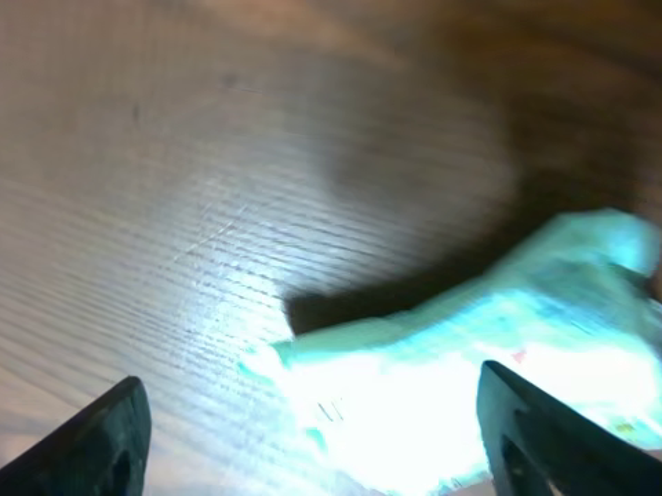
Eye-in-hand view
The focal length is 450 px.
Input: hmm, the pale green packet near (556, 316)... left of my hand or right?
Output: right
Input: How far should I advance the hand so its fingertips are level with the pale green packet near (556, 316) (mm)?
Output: 33
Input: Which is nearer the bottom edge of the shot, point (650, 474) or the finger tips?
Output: point (650, 474)
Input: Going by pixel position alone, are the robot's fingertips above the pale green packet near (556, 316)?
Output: no
